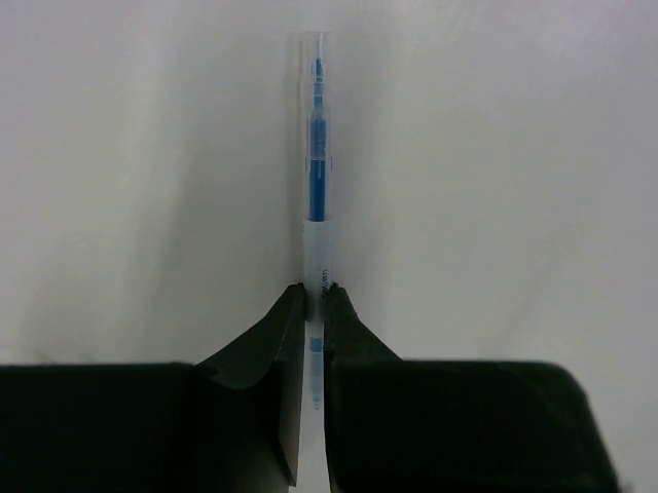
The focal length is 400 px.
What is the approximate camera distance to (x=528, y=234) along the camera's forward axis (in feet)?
0.477

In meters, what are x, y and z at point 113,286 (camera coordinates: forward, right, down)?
(0.147, -0.081, 0.014)

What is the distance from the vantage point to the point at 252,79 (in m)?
0.117

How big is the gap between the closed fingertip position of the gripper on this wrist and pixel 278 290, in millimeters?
14

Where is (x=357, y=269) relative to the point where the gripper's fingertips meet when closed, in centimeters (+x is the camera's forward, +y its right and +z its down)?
(0.0, 1.6, -1.0)

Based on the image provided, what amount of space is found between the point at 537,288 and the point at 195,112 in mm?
139

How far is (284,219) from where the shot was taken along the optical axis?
13.8 centimetres

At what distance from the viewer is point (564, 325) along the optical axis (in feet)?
0.547

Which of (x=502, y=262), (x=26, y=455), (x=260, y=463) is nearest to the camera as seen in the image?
(x=26, y=455)

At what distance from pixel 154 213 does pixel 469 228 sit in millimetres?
109

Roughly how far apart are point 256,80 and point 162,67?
0.026 metres

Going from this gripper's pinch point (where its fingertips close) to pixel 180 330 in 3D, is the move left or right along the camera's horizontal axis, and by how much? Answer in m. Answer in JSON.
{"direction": "left", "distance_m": 0.053}

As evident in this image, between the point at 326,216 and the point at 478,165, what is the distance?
2.08 inches

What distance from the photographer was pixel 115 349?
0.161 metres

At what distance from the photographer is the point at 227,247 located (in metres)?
0.142

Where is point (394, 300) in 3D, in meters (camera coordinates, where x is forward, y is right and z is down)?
(0.156, 0.024, 0.021)

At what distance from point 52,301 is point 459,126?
0.157 meters

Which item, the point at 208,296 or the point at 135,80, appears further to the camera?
the point at 208,296

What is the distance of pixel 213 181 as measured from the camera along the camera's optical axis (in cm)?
13.0

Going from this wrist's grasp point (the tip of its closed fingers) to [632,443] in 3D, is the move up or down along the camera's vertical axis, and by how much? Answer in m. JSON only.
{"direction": "down", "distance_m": 0.083}

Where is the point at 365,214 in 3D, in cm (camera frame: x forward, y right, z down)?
(13.8, 1.1, -1.1)

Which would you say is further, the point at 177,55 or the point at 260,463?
the point at 177,55

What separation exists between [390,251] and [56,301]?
126 millimetres

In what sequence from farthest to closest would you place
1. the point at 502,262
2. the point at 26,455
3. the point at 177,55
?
the point at 502,262 > the point at 177,55 > the point at 26,455

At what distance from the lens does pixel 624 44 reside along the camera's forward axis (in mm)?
117

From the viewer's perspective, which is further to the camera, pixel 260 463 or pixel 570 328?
pixel 570 328

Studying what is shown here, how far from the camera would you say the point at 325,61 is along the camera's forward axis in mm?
115
